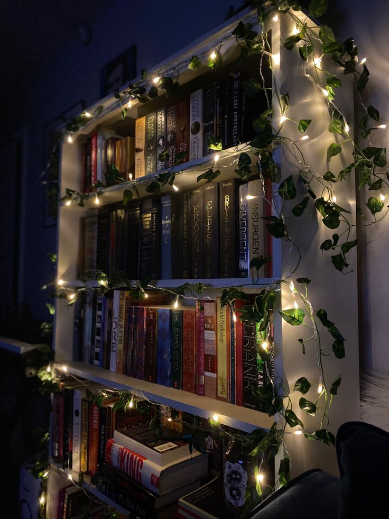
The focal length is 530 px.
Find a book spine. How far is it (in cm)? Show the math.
Location: (221, 351)
Edge pixels: (218, 297), (223, 401)
Size in the image = sqrt((223 - 218)**2 + (401 - 297)**2) = 104 px
True size ~ 24.2 cm
Depth = focal length * true size / size in the image = 530 * 24.2 / 104 = 123.3 cm
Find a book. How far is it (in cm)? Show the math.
Location: (155, 471)
Edge pixels: (106, 459), (203, 475)
Size in the image = sqrt((203 - 106)**2 + (475 - 459)**2) = 98 px
True size ~ 24.4 cm
Depth = focal length * true size / size in the image = 530 * 24.4 / 98 = 132.0 cm
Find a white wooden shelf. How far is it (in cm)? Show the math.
Location: (173, 397)
Edge pixels: (57, 365), (270, 426)
Size in the image = sqrt((270 - 57)**2 + (426 - 365)**2) = 222 px
True size ~ 51.6 cm
Depth = focal length * true size / size in the image = 530 * 51.6 / 222 = 123.2 cm
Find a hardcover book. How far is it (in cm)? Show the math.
Location: (210, 229)
Edge pixels: (210, 277), (211, 182)
Size in the image = sqrt((211 - 210)**2 + (277 - 182)**2) = 95 px
True size ~ 22.8 cm
Depth = focal length * true size / size in the image = 530 * 22.8 / 95 = 127.2 cm
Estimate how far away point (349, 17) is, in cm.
128.6
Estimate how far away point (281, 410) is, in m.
1.032
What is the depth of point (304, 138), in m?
1.115
